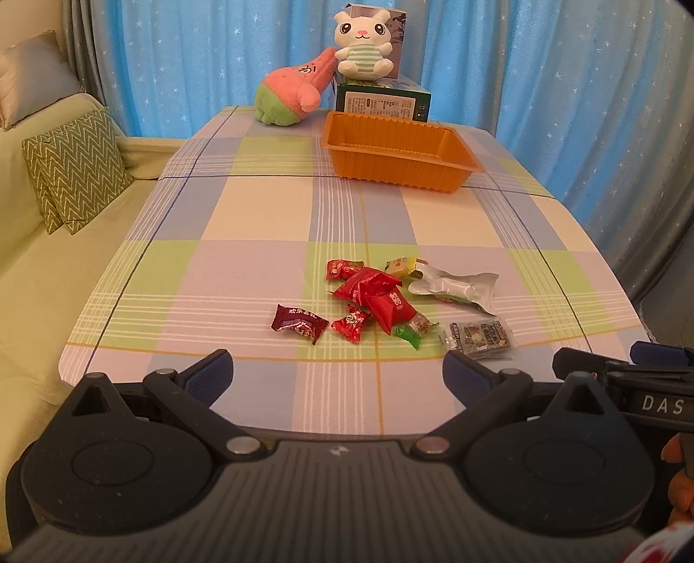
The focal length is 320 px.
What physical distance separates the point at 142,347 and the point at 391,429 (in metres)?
0.252

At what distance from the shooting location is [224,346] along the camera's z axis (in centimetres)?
29.7

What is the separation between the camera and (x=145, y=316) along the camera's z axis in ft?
1.009

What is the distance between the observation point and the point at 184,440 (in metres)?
0.057

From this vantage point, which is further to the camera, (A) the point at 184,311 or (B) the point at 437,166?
(B) the point at 437,166

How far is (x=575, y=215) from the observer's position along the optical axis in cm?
100.5

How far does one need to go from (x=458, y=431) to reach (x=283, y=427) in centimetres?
21.7

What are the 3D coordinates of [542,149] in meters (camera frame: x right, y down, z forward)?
(0.668, -0.408, 0.852)

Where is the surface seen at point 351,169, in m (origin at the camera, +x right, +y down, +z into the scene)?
(0.020, -0.168, 0.505)

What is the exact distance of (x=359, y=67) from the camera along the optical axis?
22.43 inches

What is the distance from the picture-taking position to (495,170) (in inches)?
25.00

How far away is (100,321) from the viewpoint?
0.959 ft

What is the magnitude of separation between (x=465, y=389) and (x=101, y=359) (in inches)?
13.13

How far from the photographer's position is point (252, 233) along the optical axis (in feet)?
1.371

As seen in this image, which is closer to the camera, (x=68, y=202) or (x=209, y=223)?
(x=209, y=223)

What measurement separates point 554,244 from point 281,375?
48.0 cm
